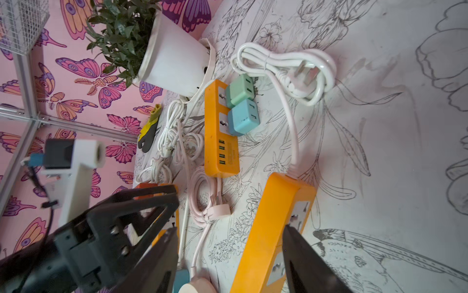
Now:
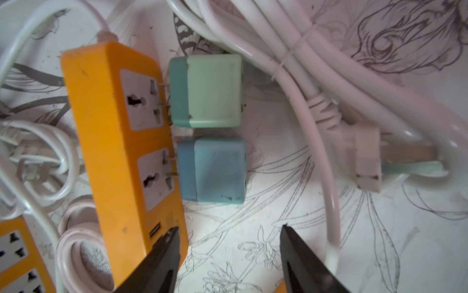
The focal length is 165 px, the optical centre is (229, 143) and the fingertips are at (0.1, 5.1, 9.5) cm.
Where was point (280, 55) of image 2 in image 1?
[264, 66]
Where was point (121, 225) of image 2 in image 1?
[210, 135]
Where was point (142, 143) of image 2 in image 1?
[220, 108]
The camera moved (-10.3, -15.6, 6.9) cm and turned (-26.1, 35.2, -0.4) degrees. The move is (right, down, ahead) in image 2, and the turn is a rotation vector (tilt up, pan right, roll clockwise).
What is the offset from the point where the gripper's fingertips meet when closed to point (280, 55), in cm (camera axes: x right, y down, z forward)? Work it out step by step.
Same point in image 1: (264, 66)
Lens distortion: small, but non-square pixels can throw off triangulation
Depth ≈ 8.8 cm
Right of the camera ≈ 2.7 cm
Down from the camera ≈ -4.4 cm
From the fingertips = (right, down, depth) − fingertips = (2.7, -4.4, 8.8) − (0.1, 5.1, 9.5) = (2.6, -9.5, -0.7) cm
Between the fingers? no
